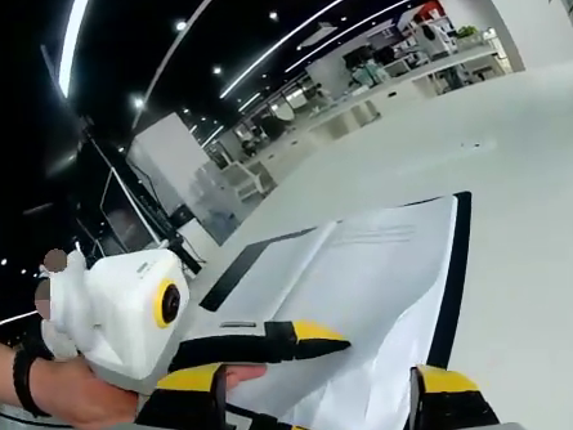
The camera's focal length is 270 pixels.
How far into the scene is the spot at pixel (420, 353), counting from the camera? (in m)

0.15 m

how far between the spot at pixel (420, 353) and the spot at pixel (493, 98)
(in m)

0.67 m

What distance separates the spot at pixel (444, 40) from the camera? (in m)

3.11 m

